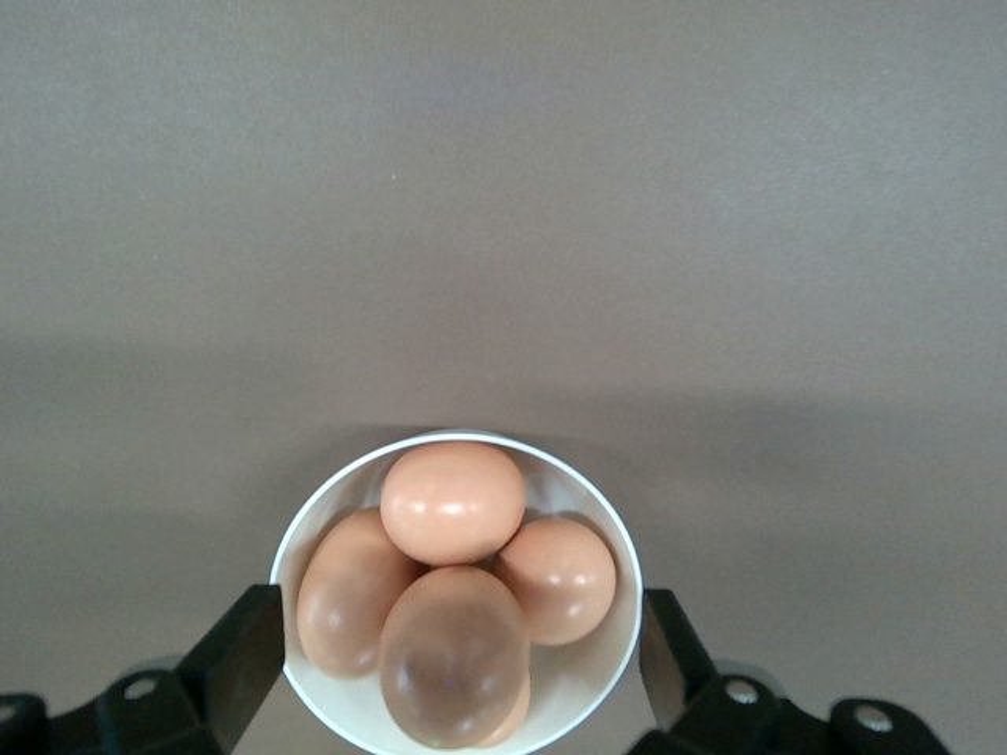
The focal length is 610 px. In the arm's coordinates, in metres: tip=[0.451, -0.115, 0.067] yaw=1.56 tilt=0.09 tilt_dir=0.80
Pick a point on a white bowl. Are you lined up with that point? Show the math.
White bowl: at (575, 675)
Going straight down, the gripper lands at: (466, 581)
Gap right in the image ~ 0.034 m
Gap up in the image ~ -0.045 m
Image right, in the arm's axes = (cos(yaw), sin(yaw)) = (cos(1.56), sin(1.56)) = (0.011, 1.000)
Image up, in the arm's axes = (-sin(yaw), cos(yaw)) = (-1.000, 0.011)
Move = gap right * image right + gap up * image up = 0.034 * (0.011, 1.000) + (-0.045) * (-1.000, 0.011) = (0.045, 0.034) m
Target = tip + move = (0.451, -0.115) + (0.045, 0.034) = (0.496, -0.081) m
Distance to move = sqrt(0.045**2 + 0.034**2) = 0.056 m
Lined up (within 0.02 m)? 0.056 >= 0.02, so no
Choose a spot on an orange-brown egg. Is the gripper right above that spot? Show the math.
Orange-brown egg: at (557, 567)
Going straight down, the gripper lands at: (466, 581)
Gap right in the image ~ 0.029 m
Gap up in the image ~ -0.005 m, after correcting for the viewing angle (in raw pixels, the point is above the landing spot)
Image right, in the arm's axes = (cos(yaw), sin(yaw)) = (cos(1.56), sin(1.56)) = (0.011, 1.000)
Image up, in the arm's axes = (-sin(yaw), cos(yaw)) = (-1.000, 0.011)
Move = gap right * image right + gap up * image up = 0.029 * (0.011, 1.000) + (-0.005) * (-1.000, 0.011) = (0.005, 0.029) m
Target = tip + move = (0.451, -0.115) + (0.005, 0.029) = (0.456, -0.086) m
Distance to move = sqrt(0.005**2 + 0.029**2) = 0.029 m
Lined up (within 0.02 m)? 0.029 >= 0.02, so no
